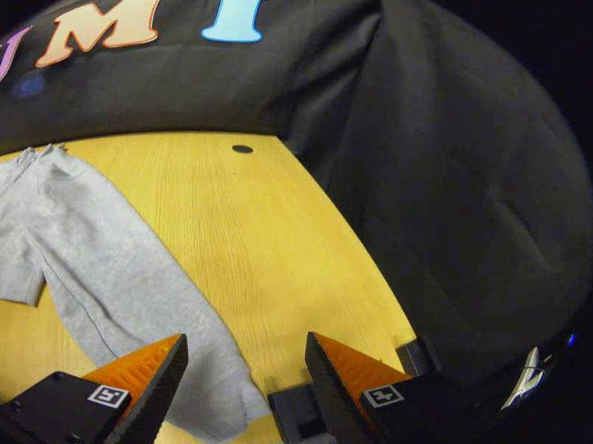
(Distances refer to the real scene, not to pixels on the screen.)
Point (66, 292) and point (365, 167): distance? My estimate is 817 millimeters.
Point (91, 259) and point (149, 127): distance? My estimate is 527 millimeters.
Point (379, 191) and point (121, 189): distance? My estimate is 693 millimeters.
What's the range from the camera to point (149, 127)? Maybe 529 millimeters.
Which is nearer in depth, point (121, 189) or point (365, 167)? Point (121, 189), by the look of it.
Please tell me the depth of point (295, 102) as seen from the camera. Close to 653 millimeters.
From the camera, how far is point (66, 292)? It's about 143 millimeters away.
